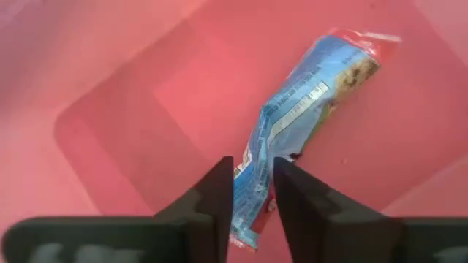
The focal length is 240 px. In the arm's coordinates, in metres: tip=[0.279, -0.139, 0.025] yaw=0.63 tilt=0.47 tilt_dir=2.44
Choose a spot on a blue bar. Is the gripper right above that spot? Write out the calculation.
Blue bar: at (292, 124)
Where the gripper would land: (256, 171)
Error right in the picture ≈ 0.018 m
Error up in the picture ≈ 0.023 m
Picture right, in the arm's axes = (cos(yaw), sin(yaw)) = (cos(0.63), sin(0.63)) = (0.808, 0.589)
Picture up, in the arm's axes = (-sin(yaw), cos(yaw)) = (-0.589, 0.808)
Move = error right × picture right + error up × picture up = 0.018 × (0.808, 0.589) + 0.023 × (-0.589, 0.808) = (0.001, 0.029) m
New position = tip + move = (0.279, -0.139) + (0.001, 0.029) = (0.280, -0.110) m
Length of the move = √(0.001² + 0.029²) = 0.029 m
Lined up (within 0.02 m)? 0.029 ≥ 0.02, so no
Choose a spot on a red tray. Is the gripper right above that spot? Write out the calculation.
Red tray: at (110, 88)
Where the gripper would land: (256, 171)
Error right in the picture ≈ -0.101 m
Error up in the picture ≈ 0.054 m
Picture right, in the arm's axes = (cos(yaw), sin(yaw)) = (cos(0.63), sin(0.63)) = (0.808, 0.589)
Picture up, in the arm's axes = (-sin(yaw), cos(yaw)) = (-0.589, 0.808)
Move = error right × picture right + error up × picture up = -0.101 × (0.808, 0.589) + 0.054 × (-0.589, 0.808) = (-0.113, -0.016) m
New position = tip + move = (0.279, -0.139) + (-0.113, -0.016) = (0.166, -0.155) m
Length of the move = √((-0.113)² + (-0.016)²) = 0.114 m
Lined up (within 0.02 m)? 0.114 ≥ 0.02, so no
